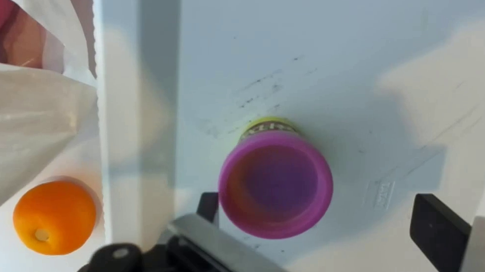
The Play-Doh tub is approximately 51 millimetres in width.
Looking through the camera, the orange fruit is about 352 millimetres away.
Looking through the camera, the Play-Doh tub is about 166 millimetres away.
